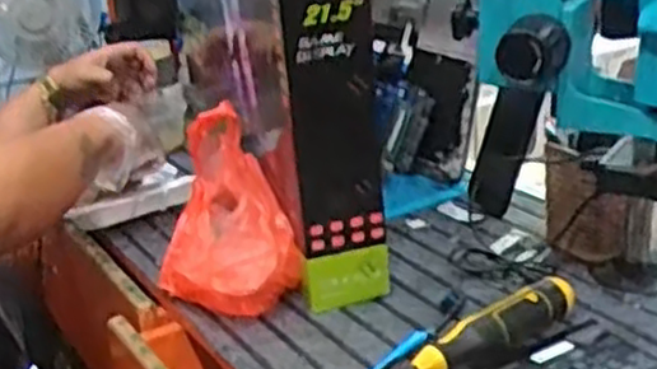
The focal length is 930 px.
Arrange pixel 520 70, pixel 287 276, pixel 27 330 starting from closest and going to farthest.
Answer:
pixel 520 70
pixel 287 276
pixel 27 330

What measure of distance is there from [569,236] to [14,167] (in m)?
0.542

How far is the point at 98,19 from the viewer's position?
1695 millimetres

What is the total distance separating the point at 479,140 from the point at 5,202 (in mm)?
549

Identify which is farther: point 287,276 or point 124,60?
point 124,60

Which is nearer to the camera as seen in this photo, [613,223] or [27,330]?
[613,223]

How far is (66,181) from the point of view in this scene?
0.946 metres

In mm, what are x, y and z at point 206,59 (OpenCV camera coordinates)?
(-163, -168, 1241)

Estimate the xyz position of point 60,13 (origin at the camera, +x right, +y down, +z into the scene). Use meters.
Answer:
(-0.460, -0.295, 1.573)

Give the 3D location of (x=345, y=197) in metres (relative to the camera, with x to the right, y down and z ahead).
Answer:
(0.015, 0.012, 0.841)

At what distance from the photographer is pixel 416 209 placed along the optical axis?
1.090 metres

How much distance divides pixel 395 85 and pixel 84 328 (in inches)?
23.16

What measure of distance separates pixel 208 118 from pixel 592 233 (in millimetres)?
388

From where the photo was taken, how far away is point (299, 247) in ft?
2.883

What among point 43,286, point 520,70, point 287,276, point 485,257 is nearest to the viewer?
point 520,70

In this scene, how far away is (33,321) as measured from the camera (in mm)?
1509

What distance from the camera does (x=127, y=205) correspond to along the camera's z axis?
1.058 meters

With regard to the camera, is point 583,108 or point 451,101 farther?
point 451,101

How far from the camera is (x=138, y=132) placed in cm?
108.8

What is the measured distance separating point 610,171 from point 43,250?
2.538 feet

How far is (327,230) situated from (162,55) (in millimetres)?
695

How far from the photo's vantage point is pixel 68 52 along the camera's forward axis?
1.637 meters

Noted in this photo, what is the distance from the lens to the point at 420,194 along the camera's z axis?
1.140 metres
